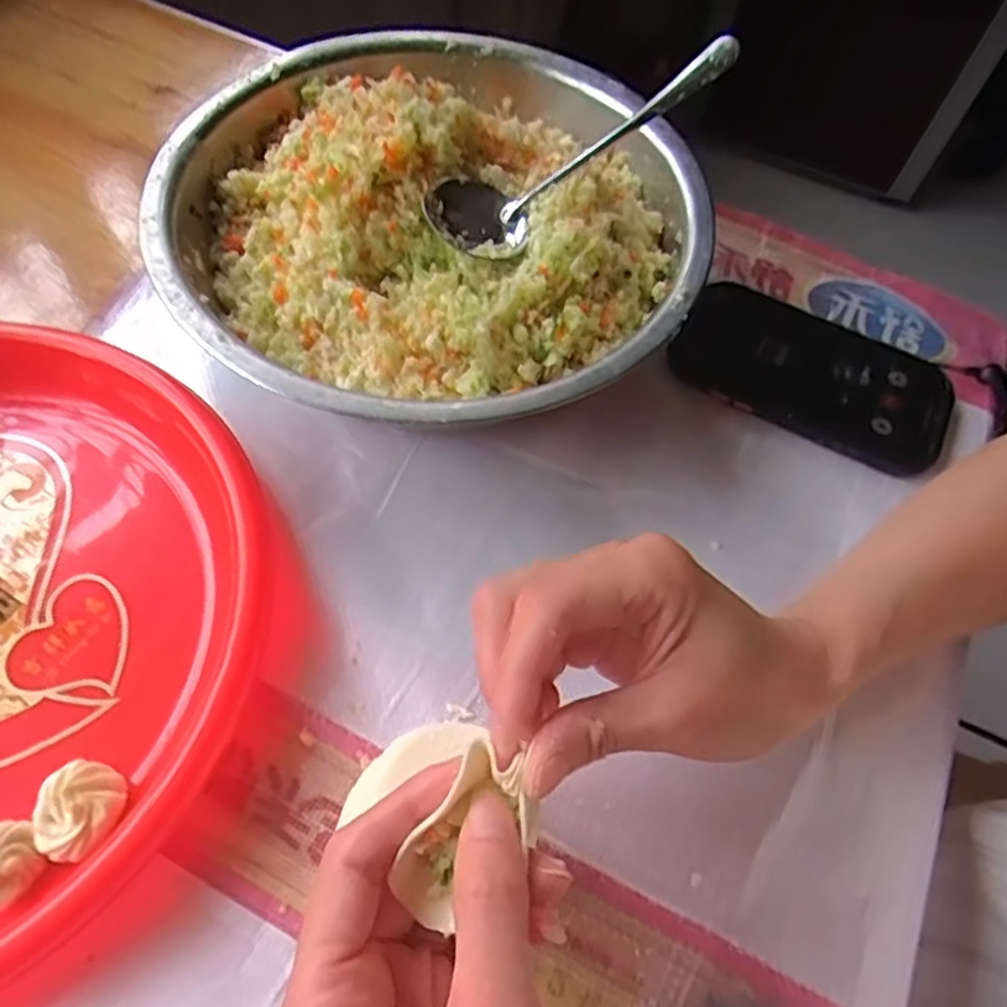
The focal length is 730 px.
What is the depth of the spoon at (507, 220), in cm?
35.5
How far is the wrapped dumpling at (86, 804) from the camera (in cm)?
27.4
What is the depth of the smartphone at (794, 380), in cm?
41.1
